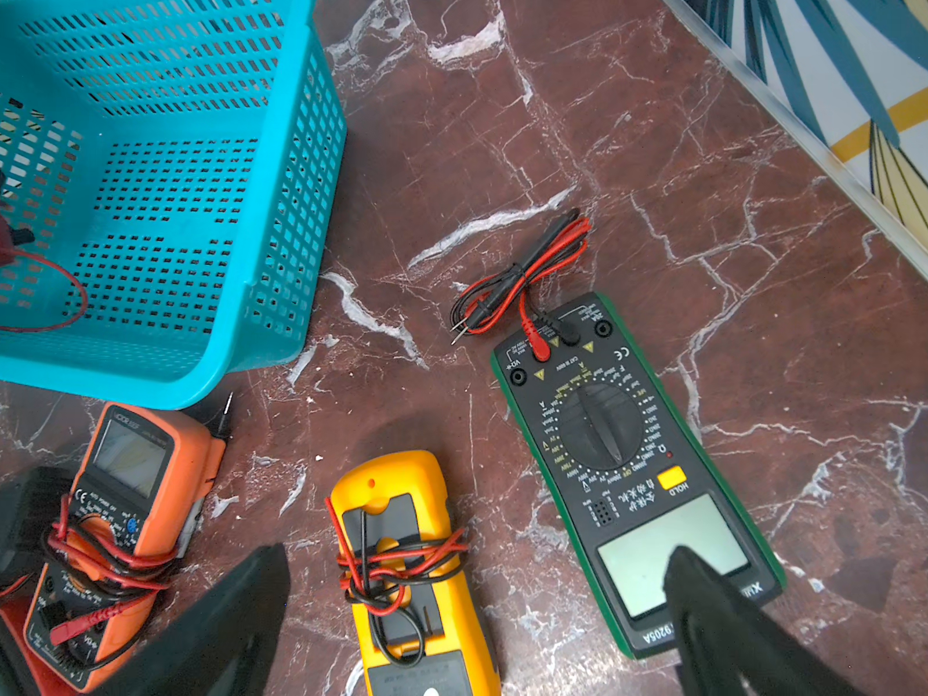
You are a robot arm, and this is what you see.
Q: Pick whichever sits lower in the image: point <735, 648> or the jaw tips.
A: Point <735, 648> is lower in the image.
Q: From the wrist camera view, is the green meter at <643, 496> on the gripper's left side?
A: no
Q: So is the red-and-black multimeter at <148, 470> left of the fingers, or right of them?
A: Confirmed: left.
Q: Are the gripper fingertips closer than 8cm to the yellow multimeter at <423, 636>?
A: no
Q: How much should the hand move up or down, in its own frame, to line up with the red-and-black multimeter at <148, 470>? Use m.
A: Move the gripper 0.102m down.
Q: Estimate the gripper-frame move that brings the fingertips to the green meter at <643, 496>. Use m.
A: It's 0.090m right, 0.071m down and 0.088m forward.
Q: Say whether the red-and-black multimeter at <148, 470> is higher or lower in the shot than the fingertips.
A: The red-and-black multimeter at <148, 470> is higher in the shot.
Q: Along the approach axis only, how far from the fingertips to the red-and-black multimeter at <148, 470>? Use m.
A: It's 0.136m.
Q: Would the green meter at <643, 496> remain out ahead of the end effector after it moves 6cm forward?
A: yes
